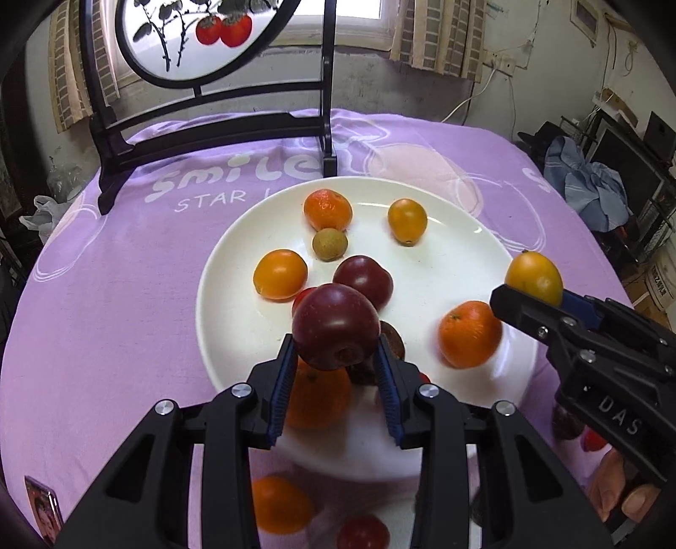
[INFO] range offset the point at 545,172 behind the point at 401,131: 31.4 cm
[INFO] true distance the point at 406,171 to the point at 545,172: 85.6 cm
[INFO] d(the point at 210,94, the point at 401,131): 30.0 cm
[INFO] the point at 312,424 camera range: 11.8 cm
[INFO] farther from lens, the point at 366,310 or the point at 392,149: the point at 392,149
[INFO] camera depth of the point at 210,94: 24.3 cm
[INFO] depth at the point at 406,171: 30.4 cm
